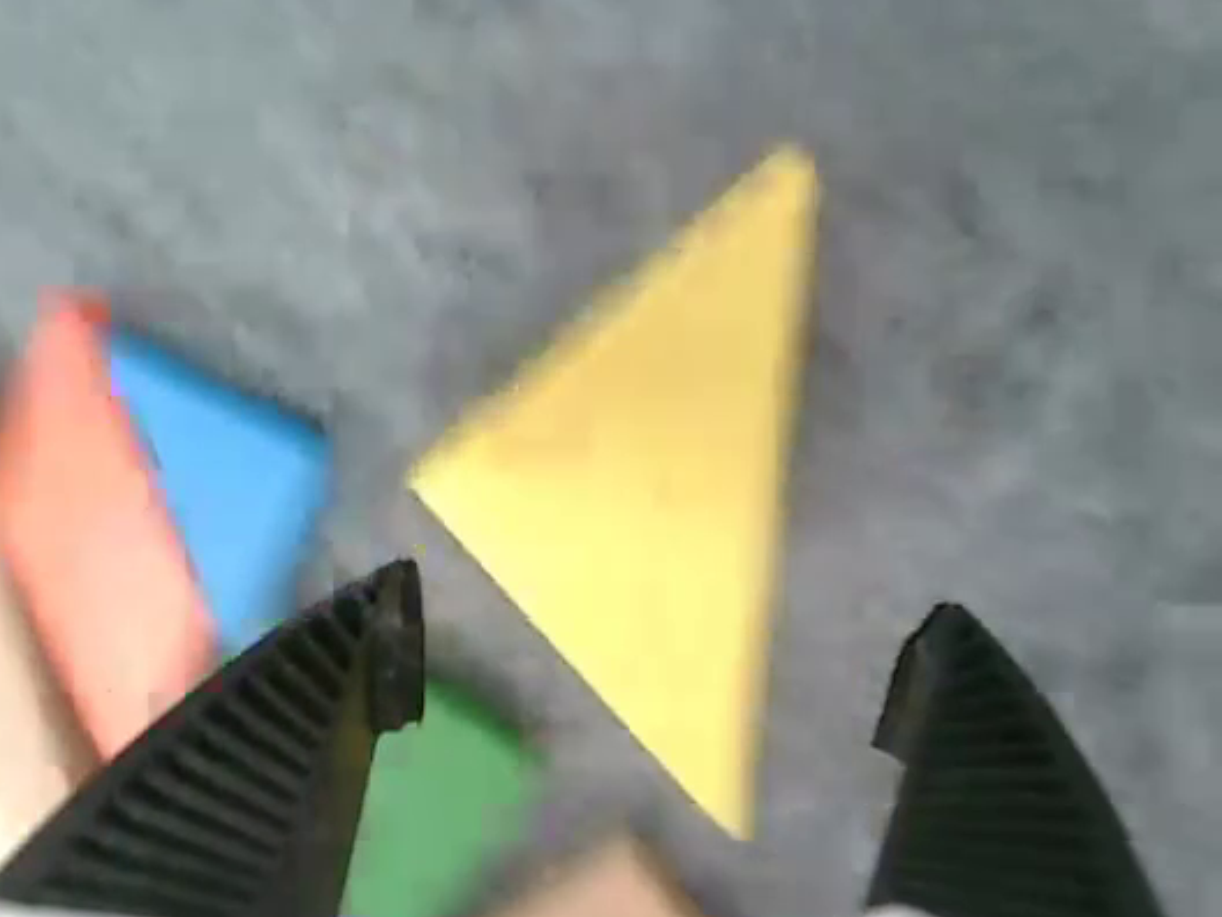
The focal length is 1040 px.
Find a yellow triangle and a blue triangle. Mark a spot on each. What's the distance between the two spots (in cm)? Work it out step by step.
Yellow triangle: pixel (612, 489), depth ≈ 14.3 cm
Blue triangle: pixel (241, 466), depth ≈ 14.6 cm
Offset in the image plane ≈ 5.2 cm
Depth offset = 14.6 - 14.3 = 0.3 cm
Straight-line distance = √(offset in the image plane² + depth offset²) = √(5.2² + 0.3²) = 5.2 cm
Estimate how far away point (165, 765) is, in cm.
9.1
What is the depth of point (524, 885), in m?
0.167
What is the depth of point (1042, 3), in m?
0.136
